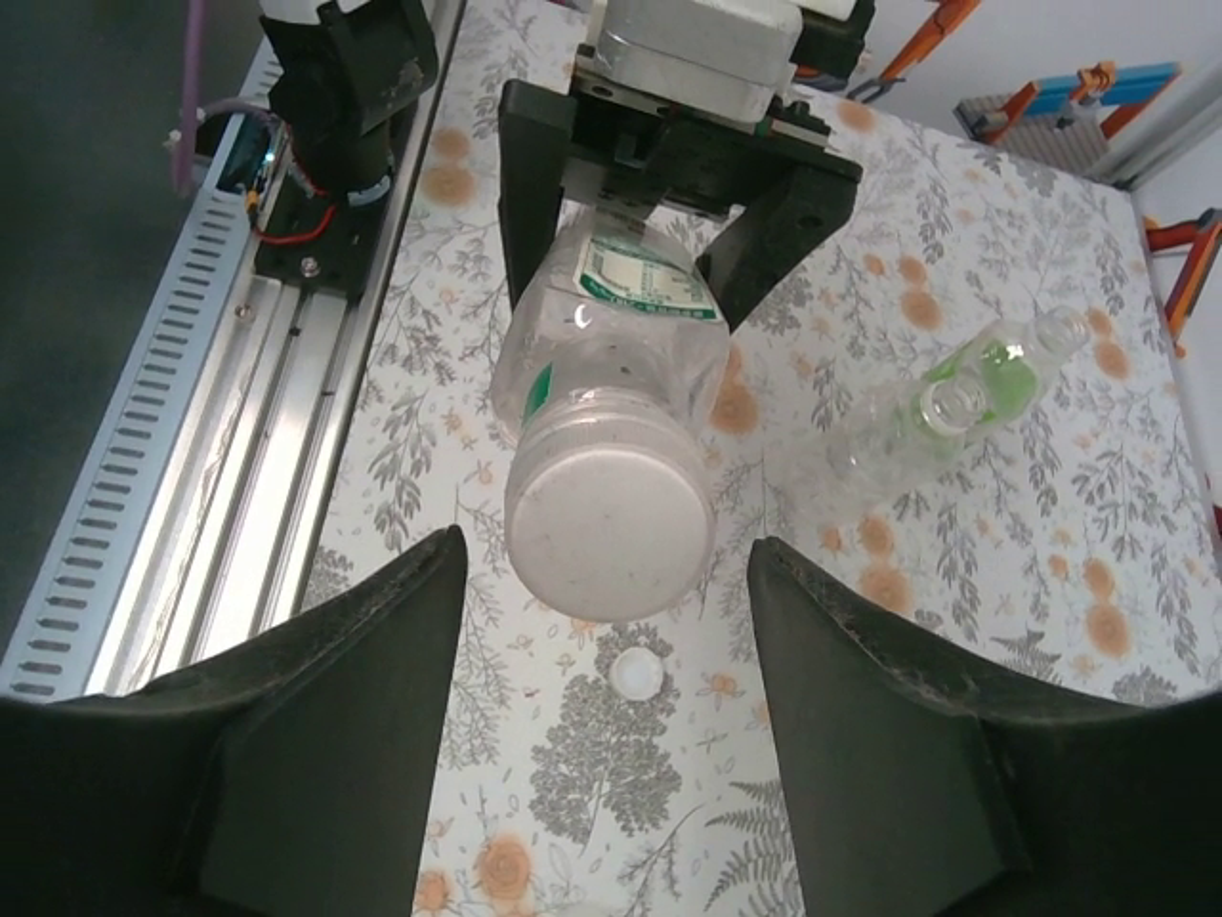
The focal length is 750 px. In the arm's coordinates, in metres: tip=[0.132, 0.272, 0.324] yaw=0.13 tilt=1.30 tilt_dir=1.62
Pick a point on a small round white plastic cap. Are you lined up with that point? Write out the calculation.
Small round white plastic cap: pixel (636, 669)
Spot straight below the gripper: (605, 552)
Error right in the image ≈ 0.107 m
Error up in the image ≈ 0.024 m (measured parallel to the ground, though from here the point appears below the landing spot)
Image right, in the arm's axes = (cos(yaw), sin(yaw)) = (cos(0.13), sin(0.13)) = (0.992, 0.130)
Image up, in the arm's axes = (-sin(yaw), cos(yaw)) = (-0.130, 0.992)
Move = error right * image right + error up * image up = 0.107 * (0.992, 0.130) + 0.024 * (-0.130, 0.992) = (0.103, 0.038) m
New position = tip + move = (0.132, 0.272) + (0.103, 0.038) = (0.235, 0.310) m
Length of the move = sqrt(0.103^2 + 0.038^2) = 0.110 m
Lined up (within 0.02 m)? 0.110 >= 0.02, so no
